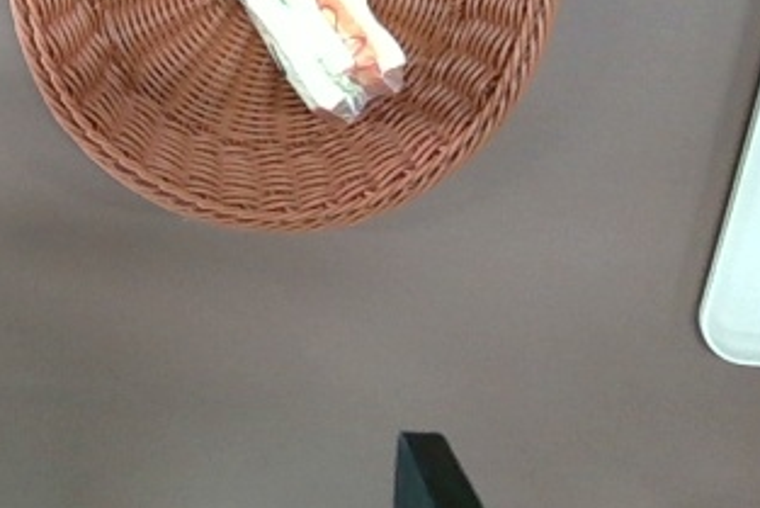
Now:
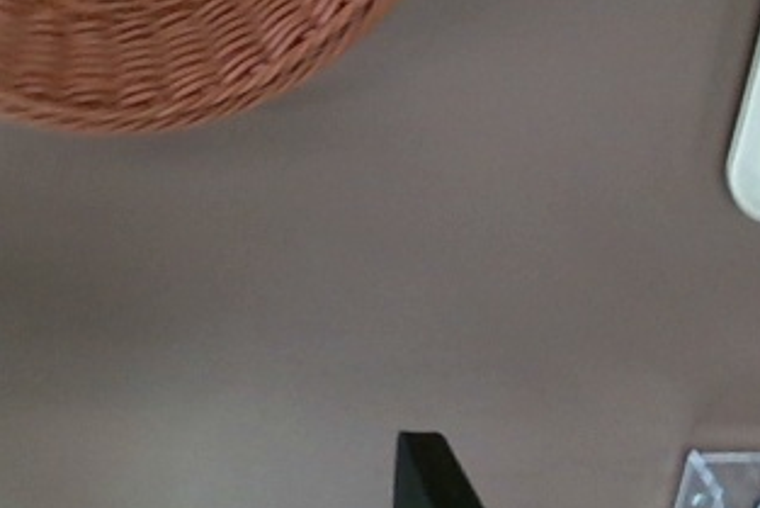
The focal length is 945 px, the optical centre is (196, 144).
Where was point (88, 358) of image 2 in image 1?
[176, 424]
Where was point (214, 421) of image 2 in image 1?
[271, 493]
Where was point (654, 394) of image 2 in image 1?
[635, 506]
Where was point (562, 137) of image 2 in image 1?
[576, 277]
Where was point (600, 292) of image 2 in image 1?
[597, 410]
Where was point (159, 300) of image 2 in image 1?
[244, 379]
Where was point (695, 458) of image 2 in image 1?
out of view
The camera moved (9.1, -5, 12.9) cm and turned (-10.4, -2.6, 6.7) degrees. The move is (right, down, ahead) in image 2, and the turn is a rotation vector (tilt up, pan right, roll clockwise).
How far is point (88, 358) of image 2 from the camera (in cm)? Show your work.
Same point in image 1: (176, 424)
Lens distortion: small
Corrected for the turn = (176, 424) rotated by (10.4, 2.6, -6.7) degrees = (241, 243)
Disparity in x = 241 - 88 = 153 px
Pixels from centre = 241 - 196 = 45 px
Depth = (focal length * move right - pixels from centre * move ahead) / disparity = (945 * 9.1 - 45 * 12.9) / 153 = (8599.5 - 580.5) / 153 = 8019 / 153 = 52.4 cm
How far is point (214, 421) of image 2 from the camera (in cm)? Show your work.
Same point in image 1: (271, 493)
Lens distortion: small
Corrected for the turn = (271, 493) rotated by (10.4, 2.6, -6.7) degrees = (339, 297)
Disparity in x = 339 - 214 = 125 px
Pixels from centre = 339 - 196 = 143 px
Depth = (focal length * move right - pixels from centre * move ahead) / disparity = (945 * 9.1 - 143 * 12.9) / 125 = (8599.5 - 1844.7) / 125 = 6754.8 / 125 = 54.0 cm
